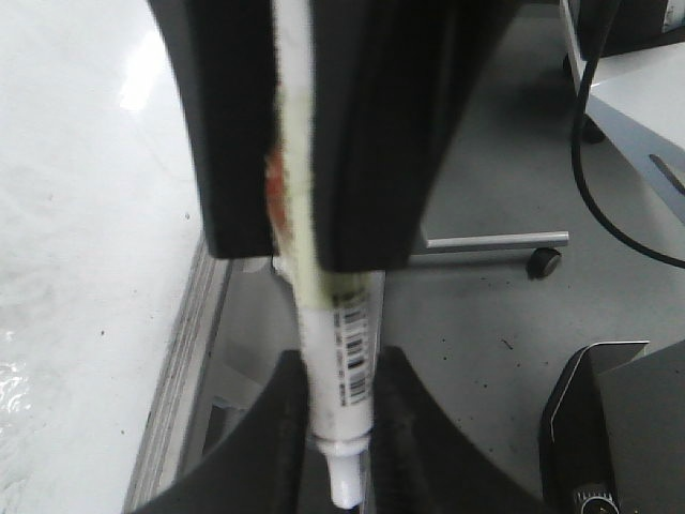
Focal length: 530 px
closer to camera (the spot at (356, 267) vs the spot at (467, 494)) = the spot at (467, 494)
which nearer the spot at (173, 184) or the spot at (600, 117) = the spot at (173, 184)
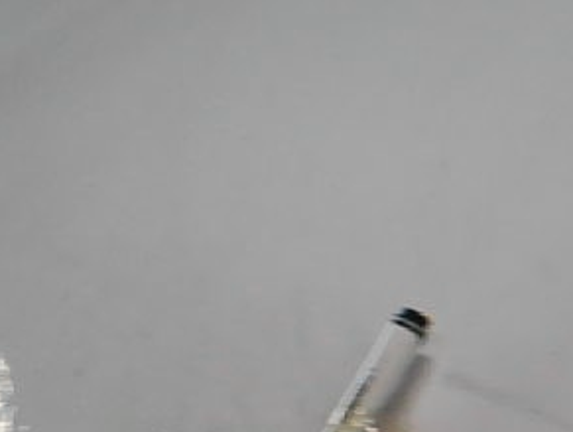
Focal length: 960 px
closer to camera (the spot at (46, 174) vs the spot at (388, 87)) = the spot at (388, 87)
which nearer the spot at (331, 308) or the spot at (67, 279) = the spot at (331, 308)
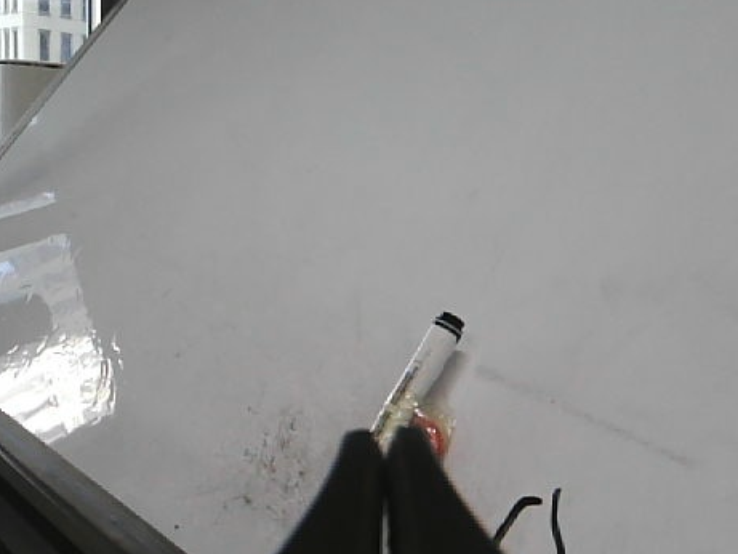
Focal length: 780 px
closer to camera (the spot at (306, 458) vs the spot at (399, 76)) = the spot at (306, 458)
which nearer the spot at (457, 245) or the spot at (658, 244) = the spot at (658, 244)
